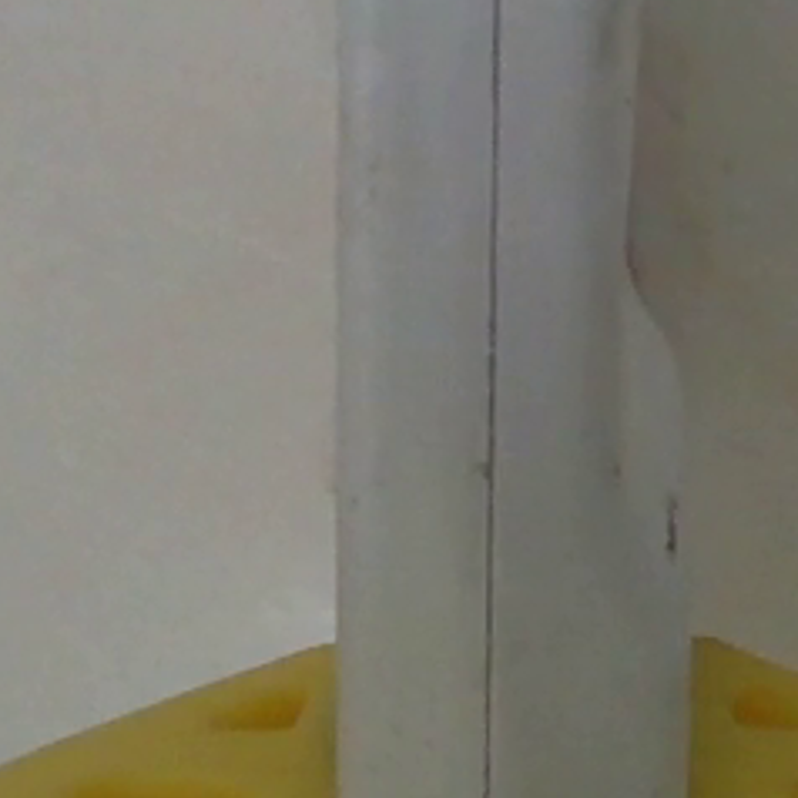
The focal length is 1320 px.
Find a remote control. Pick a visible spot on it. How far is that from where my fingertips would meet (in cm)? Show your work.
Where the fingertips would meet: pixel (515, 712), depth ≈ 9.4 cm
Remote control: pixel (504, 176), depth ≈ 6.5 cm
Ahead = object depth − fingertip depth = 6.5 − 9.4 = -2.9 cm
Right of the fingertips ≈ -0.1 cm
Down from the fingertips ≈ -3.7 cm
Straight-line distance = √(ahead² + right² + down²) = √((-2.9)² + (-0.1)² + (-3.7)²) = 4.7 cm
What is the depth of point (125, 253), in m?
0.136
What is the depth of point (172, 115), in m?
0.132
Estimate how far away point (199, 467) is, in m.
0.134
